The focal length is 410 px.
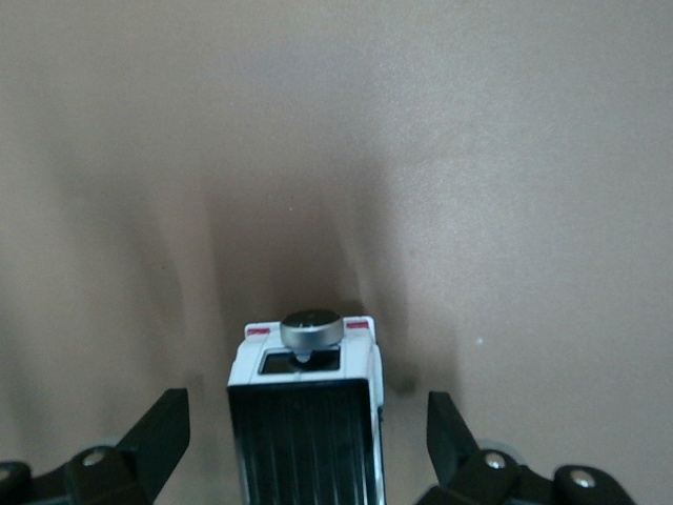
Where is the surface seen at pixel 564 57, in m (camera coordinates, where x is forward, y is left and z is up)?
(0.151, -0.084, 0.074)

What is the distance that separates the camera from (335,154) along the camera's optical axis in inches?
6.23

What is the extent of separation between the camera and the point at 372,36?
0.15m

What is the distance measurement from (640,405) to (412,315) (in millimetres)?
106

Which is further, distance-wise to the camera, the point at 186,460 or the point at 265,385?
the point at 186,460

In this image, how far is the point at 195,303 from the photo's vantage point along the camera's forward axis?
0.554 feet

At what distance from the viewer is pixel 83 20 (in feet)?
0.50

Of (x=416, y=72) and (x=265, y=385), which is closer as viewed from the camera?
(x=265, y=385)

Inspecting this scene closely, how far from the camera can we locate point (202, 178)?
0.528 feet

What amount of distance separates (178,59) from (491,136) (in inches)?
4.86

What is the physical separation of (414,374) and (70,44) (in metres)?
0.19

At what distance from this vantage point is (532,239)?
0.529 feet

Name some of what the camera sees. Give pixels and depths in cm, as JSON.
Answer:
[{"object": "black ribbed roof", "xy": [306, 422], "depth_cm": 12.2}]

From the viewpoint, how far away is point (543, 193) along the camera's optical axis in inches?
6.24

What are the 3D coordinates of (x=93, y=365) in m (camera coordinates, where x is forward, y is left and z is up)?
(0.174, 0.106, -0.048)

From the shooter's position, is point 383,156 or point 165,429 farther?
point 383,156

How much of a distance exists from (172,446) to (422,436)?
0.10 m

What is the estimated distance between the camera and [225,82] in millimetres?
155
